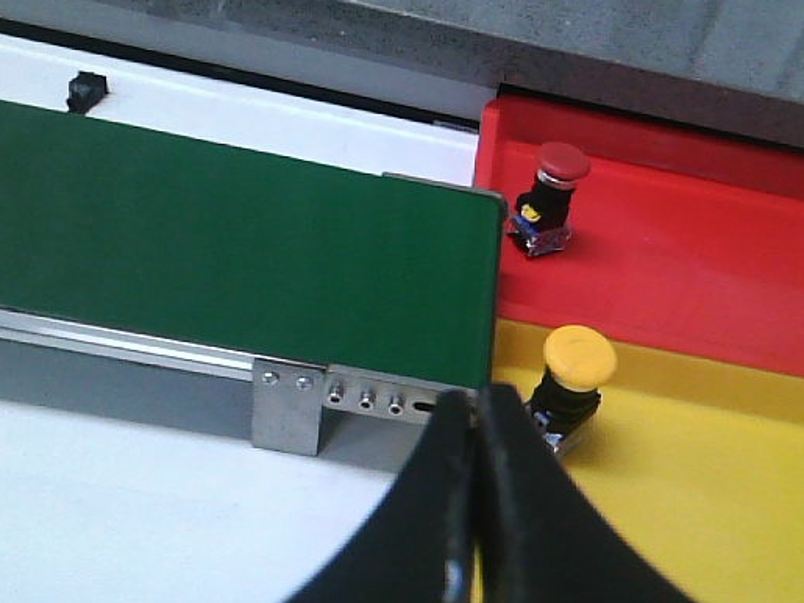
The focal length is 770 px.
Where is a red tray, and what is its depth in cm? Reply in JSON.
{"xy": [720, 249], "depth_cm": 58.7}
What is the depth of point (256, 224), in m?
0.41
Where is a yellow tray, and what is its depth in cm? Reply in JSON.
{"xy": [803, 505], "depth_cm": 42.7}
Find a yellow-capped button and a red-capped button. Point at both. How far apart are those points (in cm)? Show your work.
Yellow-capped button: pixel (581, 358), depth: about 38.0 cm
Red-capped button: pixel (561, 158), depth: about 50.5 cm
Offset across the image: about 11.2 cm
Depth offset = 50.5 - 38.0 = 12.5 cm
Total distance = sqrt(offset across the image^2 + depth offset^2) = sqrt(11.2^2 + 12.5^2) = 16.8 cm
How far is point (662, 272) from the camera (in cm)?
55.4
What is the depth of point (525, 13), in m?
0.62
